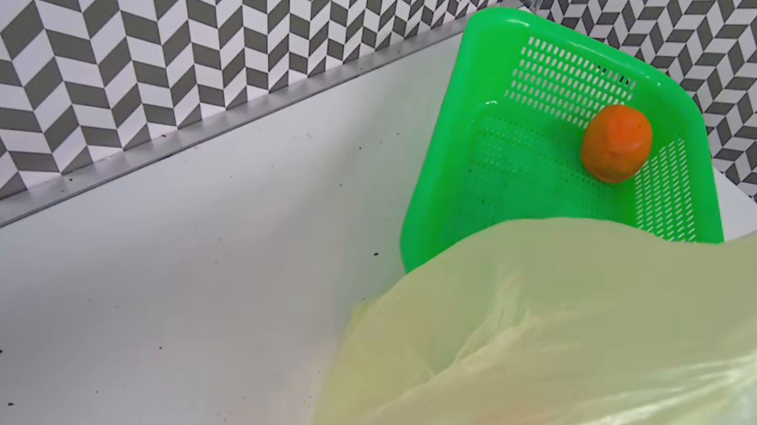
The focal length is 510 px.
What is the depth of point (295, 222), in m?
0.458
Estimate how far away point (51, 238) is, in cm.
39.3
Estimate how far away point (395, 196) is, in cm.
50.8
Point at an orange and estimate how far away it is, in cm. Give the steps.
Location: (616, 137)
Edges: (589, 123), (643, 164)
Apparent size = sqrt((643 - 589)^2 + (164 - 123)^2) = 68 px
Real size ≈ 6.7 cm
Distance from the camera = focal length * real size / apparent size = 510 * 6.7 / 68 = 50.2 cm
